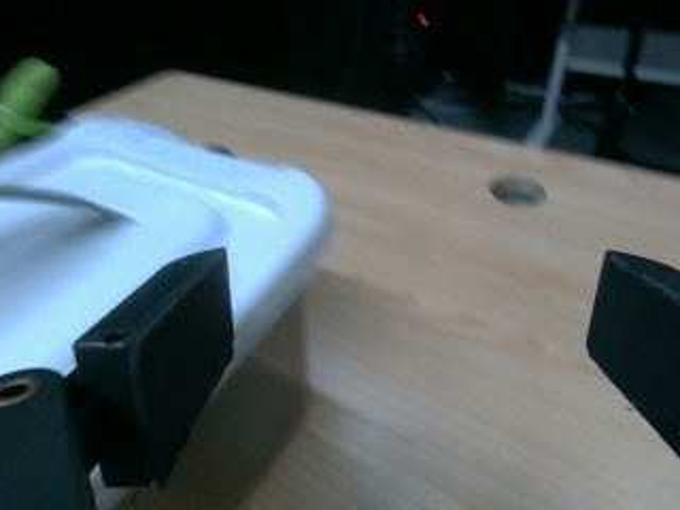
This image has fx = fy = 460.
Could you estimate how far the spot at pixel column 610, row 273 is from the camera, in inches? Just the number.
3.2
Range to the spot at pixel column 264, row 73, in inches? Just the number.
65.2
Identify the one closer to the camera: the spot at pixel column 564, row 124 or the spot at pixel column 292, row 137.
spot at pixel column 292, row 137
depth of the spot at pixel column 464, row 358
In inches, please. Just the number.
11.0
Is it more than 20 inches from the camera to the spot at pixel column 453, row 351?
Nope
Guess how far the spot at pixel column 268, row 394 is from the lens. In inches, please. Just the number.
10.7
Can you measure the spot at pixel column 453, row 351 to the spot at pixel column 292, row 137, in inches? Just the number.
13.0
